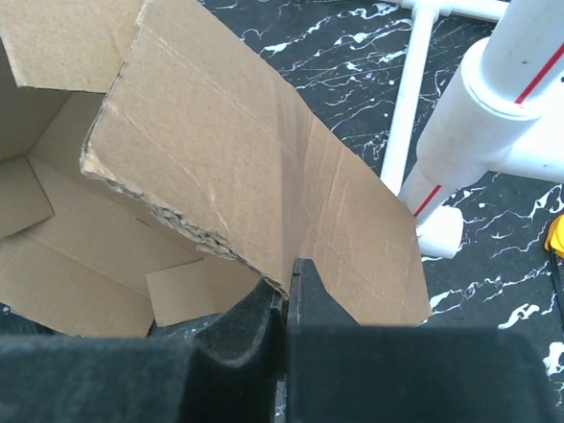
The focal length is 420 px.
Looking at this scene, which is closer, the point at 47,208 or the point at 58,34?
the point at 58,34

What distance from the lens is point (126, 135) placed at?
9.9 centimetres

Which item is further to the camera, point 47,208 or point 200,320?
point 200,320

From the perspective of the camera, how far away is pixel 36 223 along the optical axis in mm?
379

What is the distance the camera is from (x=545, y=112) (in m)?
0.129

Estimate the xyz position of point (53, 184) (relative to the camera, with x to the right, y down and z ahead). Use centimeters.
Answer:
(-20.2, -2.4, 38.4)

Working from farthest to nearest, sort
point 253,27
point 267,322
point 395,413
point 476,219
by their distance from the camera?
point 253,27
point 476,219
point 267,322
point 395,413

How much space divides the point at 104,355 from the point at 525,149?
15.7 centimetres

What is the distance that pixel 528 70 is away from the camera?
0.374 ft

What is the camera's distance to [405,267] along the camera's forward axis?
0.721ft

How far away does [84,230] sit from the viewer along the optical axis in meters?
0.393

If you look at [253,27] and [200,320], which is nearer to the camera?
[200,320]

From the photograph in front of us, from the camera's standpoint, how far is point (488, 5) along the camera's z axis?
519 millimetres

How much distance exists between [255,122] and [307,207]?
0.040 m

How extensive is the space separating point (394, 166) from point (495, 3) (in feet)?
0.900

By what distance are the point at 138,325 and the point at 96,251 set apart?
0.262 feet

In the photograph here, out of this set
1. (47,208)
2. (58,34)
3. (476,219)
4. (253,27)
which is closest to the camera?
(58,34)

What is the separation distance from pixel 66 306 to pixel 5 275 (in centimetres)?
5.4

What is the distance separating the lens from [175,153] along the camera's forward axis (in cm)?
10.8

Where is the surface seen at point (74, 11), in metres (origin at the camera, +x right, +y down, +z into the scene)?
(-0.062, -0.060, 0.130)

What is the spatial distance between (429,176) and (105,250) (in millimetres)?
318

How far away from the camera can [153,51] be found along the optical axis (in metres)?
0.118

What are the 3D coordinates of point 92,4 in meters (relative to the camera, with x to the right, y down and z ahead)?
(-0.058, -0.064, 0.133)
